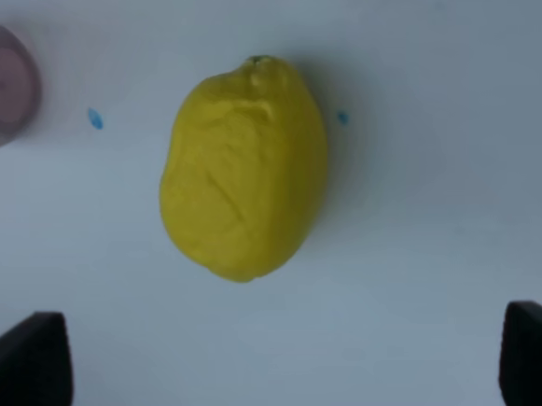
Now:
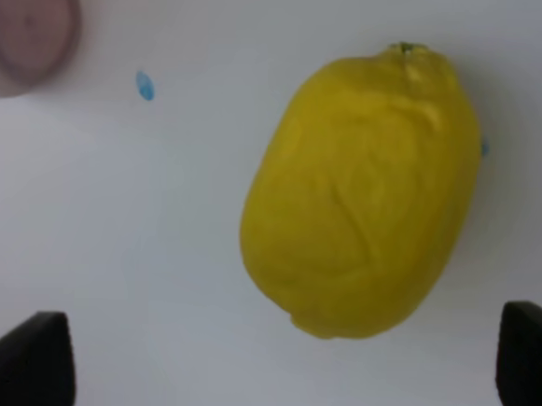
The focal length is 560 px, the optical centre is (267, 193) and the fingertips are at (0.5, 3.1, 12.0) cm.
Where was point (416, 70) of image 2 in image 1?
[257, 77]
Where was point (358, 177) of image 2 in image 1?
[222, 163]
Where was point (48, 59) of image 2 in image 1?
[21, 112]
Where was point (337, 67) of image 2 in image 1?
[201, 86]
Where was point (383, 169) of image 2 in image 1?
[237, 153]
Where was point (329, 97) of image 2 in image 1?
[198, 109]
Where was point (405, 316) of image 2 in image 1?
[292, 253]
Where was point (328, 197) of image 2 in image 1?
[206, 180]
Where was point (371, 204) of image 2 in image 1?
[234, 180]
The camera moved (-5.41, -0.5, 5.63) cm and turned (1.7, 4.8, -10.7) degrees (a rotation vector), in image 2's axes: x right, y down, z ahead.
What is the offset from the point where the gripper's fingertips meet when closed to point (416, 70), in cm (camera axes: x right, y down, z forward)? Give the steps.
Same point in image 1: (257, 77)
Lens distortion: small
Without the rotation = (257, 77) rotated by (-1.7, -4.8, 10.7) degrees = (231, 90)
Parallax in x = 231 - 416 = -185 px
Pixels from centre = 231 - 267 = -36 px
Depth = (focal length * move right - pixels from centre * move ahead) / parallax = (560 * (-5.41) - (-36) * 5.63) / (-185) = (-3029.6 - (-202.68)) / (-185) = -2826.92 / (-185) = 15.3 cm
Right of the camera = (x - centre x) * depth / focal length = (416 - 267) * 15.3 / 560 = 4.1 cm
Down from the camera = (y - centre y) * depth / focal length = (70 - 193) * 15.3 / 560 = -3.4 cm
From the fingertips = (right, down, depth) - fingertips = (4.1, -3.4, 15.3) - (0.5, 3.1, 12.0) = (3.6, -6.5, 3.3) cm
Between the fingers? no
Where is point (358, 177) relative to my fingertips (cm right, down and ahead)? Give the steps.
Same point in image 1: (222, 163)
Lens distortion: small
Without the rotation = (222, 163) rotated by (-1.7, -4.8, 10.7) degrees = (180, 167)
Parallax in x = 180 - 358 = -178 px
Pixels from centre = 180 - 267 = -87 px
Depth = (focal length * move right - pixels from centre * move ahead) / parallax = (560 * (-5.41) - (-87) * 5.63) / (-178) = (-3029.6 - (-489.81)) / (-178) = -2539.79 / (-178) = 14.3 cm
Right of the camera = (x - centre x) * depth / focal length = (358 - 267) * 14.3 / 560 = 2.3 cm
Down from the camera = (y - centre y) * depth / focal length = (177 - 193) * 14.3 / 560 = -0.4 cm
From the fingertips = (right, down, depth) - fingertips = (2.3, -0.4, 14.3) - (0.5, 3.1, 12.0) = (1.8, -3.5, 2.3) cm
Between the fingers? no
